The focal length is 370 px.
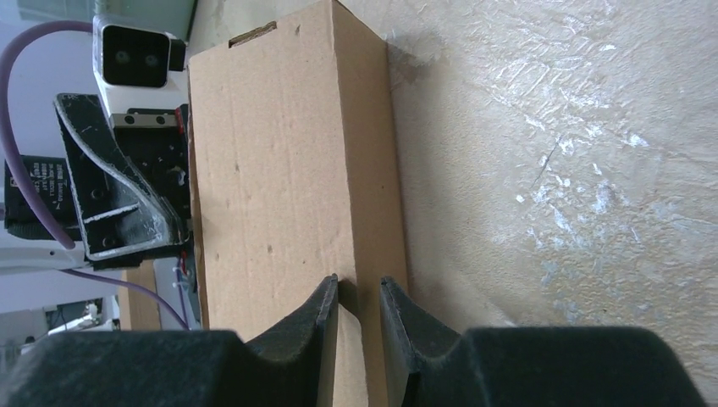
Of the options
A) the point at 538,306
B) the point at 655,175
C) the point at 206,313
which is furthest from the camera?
the point at 206,313

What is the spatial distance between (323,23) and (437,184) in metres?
0.086

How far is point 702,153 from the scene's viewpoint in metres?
0.096

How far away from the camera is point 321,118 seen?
0.508ft

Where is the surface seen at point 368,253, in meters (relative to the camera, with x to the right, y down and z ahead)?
(0.001, 0.019, 0.156)

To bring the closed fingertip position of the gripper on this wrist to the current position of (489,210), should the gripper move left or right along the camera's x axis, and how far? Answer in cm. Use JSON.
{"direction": "right", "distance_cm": 5.3}

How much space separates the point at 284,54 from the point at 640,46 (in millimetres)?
133

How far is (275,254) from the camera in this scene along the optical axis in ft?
0.567

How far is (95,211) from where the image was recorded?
21.7 centimetres

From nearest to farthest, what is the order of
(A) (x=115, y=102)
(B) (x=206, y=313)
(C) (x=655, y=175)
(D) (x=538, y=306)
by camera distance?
(C) (x=655, y=175), (D) (x=538, y=306), (B) (x=206, y=313), (A) (x=115, y=102)

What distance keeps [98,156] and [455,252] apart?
7.86 inches

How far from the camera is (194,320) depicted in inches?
23.20

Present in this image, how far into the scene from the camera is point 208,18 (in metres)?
0.452

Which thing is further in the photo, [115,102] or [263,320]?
[115,102]

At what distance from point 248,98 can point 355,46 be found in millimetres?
57

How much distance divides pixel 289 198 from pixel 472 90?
0.301ft

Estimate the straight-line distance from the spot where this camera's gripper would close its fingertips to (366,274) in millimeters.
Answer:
11

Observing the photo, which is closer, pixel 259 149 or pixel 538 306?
pixel 538 306

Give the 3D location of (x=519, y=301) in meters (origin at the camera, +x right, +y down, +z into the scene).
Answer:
(0.059, 0.036, 0.141)

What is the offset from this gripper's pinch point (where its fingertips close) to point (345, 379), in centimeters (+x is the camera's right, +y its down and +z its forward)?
(-0.6, 3.4, 0.4)

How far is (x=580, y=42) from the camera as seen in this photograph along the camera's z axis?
11.8cm

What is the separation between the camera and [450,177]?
0.539 ft

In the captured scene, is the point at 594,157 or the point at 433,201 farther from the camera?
the point at 433,201

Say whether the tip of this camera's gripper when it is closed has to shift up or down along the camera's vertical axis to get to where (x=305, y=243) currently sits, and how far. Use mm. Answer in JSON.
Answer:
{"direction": "up", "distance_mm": 20}

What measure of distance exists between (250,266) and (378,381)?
83mm

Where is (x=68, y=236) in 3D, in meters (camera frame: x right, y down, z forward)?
(-0.215, 0.021, 0.263)

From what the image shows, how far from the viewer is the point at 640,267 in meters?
0.109
